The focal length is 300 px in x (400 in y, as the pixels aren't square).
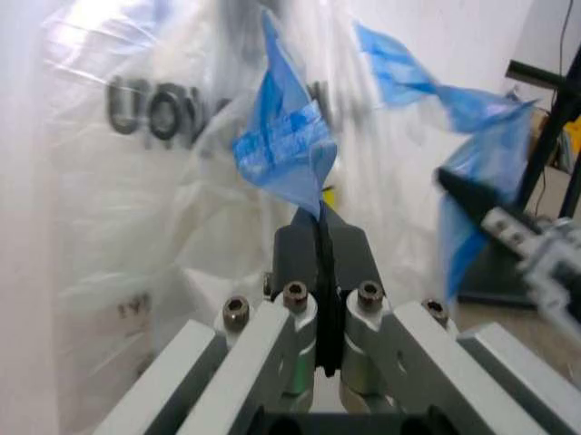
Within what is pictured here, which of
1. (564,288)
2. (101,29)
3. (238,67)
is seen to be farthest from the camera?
(238,67)

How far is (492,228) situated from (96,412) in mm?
358

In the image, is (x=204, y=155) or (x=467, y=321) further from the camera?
(x=467, y=321)

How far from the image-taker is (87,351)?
26.2cm

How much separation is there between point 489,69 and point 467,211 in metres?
0.435

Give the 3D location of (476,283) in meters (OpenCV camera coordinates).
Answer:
(0.636, 0.165, 0.997)

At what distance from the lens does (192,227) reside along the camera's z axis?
28.5 centimetres

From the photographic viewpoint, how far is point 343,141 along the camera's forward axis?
33.5cm

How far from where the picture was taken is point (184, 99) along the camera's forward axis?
251 mm

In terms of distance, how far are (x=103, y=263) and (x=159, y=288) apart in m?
0.053

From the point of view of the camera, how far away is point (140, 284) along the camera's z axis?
0.897 feet

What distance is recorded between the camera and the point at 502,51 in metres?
0.513

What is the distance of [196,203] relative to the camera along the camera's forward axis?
281 millimetres

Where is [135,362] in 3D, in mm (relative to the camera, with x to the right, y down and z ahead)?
(-155, 108, 293)

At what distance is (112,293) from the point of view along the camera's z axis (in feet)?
0.858

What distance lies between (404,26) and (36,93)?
1.334 feet

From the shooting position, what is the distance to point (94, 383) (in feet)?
0.896

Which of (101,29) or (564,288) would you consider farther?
(101,29)

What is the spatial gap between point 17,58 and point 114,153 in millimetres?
86

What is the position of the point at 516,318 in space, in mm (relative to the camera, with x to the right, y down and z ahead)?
(762, 252, 980)

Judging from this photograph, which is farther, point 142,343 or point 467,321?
point 467,321

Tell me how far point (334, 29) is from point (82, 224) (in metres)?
0.277

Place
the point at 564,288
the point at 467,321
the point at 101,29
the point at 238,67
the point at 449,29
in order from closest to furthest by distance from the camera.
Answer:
the point at 564,288 → the point at 101,29 → the point at 238,67 → the point at 449,29 → the point at 467,321
